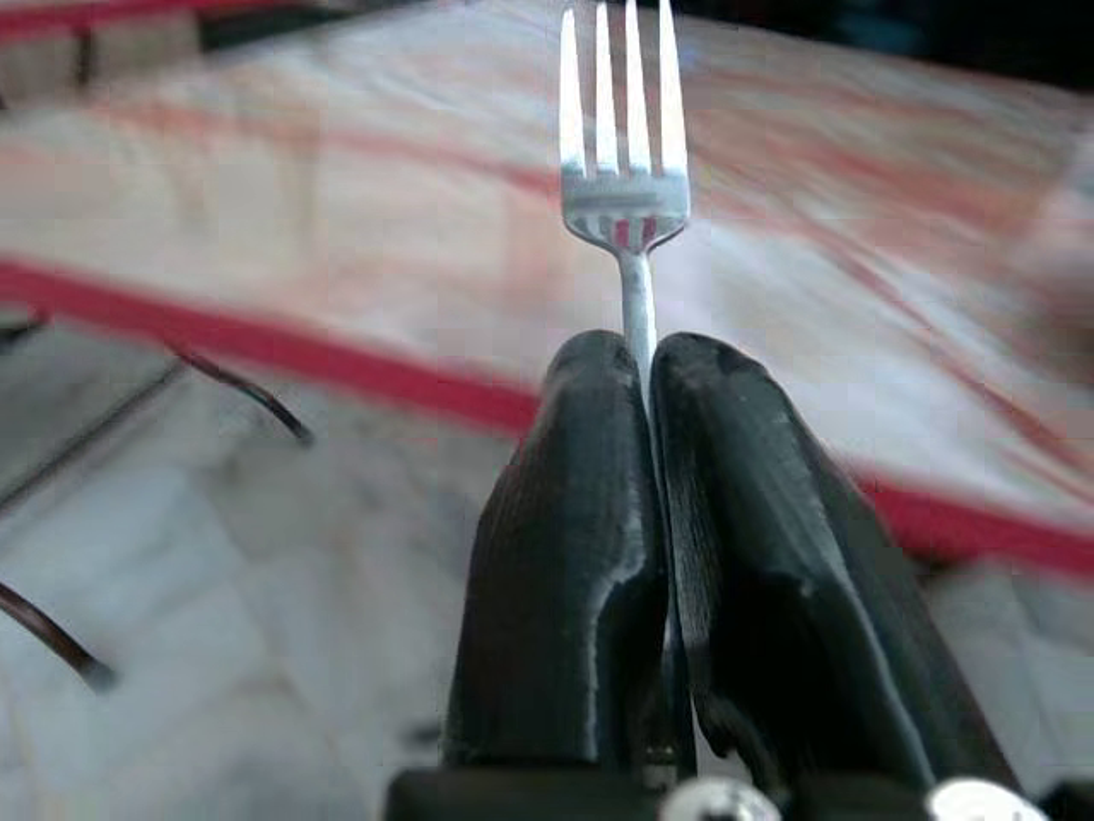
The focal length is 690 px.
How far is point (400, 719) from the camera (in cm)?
82.5
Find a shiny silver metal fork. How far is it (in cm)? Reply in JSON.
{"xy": [633, 209], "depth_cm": 11.8}
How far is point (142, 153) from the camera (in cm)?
30.3
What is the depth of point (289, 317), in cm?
21.1
